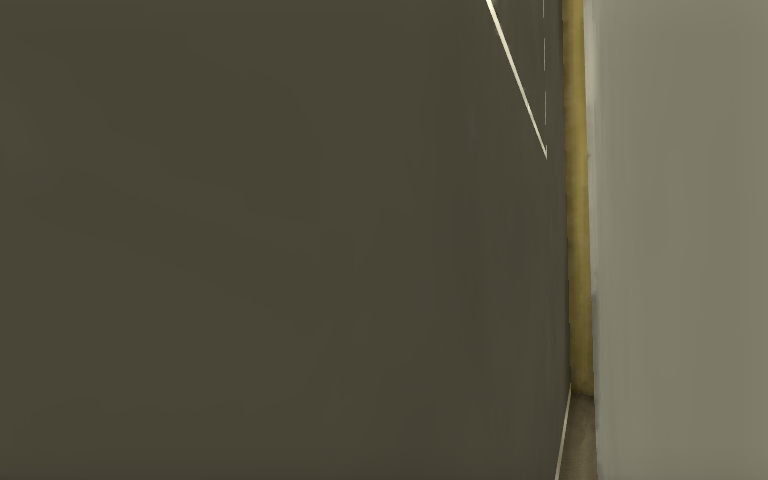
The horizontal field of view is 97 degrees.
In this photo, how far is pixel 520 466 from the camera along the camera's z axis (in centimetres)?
49.8

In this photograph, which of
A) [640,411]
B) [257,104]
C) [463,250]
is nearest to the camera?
[640,411]

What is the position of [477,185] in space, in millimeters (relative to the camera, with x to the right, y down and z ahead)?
(92, -54, 337)

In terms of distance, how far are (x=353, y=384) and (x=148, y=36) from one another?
0.142 metres

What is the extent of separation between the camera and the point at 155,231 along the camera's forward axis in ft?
0.279

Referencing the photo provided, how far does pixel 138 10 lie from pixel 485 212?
12.81 inches

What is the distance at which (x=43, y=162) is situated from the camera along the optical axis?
6.8cm

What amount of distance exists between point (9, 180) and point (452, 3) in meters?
0.316

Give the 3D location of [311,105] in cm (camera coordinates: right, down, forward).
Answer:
(-2.9, -5.3, 13.5)

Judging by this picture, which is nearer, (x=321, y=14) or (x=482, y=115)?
(x=321, y=14)

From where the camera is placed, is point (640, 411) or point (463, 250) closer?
point (640, 411)

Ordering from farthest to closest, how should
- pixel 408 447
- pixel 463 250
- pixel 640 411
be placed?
pixel 463 250
pixel 408 447
pixel 640 411

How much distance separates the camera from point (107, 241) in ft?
0.251

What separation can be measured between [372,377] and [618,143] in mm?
138

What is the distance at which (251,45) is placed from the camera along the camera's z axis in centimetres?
11.1

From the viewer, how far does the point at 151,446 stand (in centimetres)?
8.3

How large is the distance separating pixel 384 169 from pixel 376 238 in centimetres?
3.8

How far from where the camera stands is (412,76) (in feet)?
0.705

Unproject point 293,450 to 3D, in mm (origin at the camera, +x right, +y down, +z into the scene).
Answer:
(-32, 75, 122)

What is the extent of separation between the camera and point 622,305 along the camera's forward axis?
0.311 ft

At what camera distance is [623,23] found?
75 millimetres

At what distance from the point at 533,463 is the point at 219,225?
0.716 m
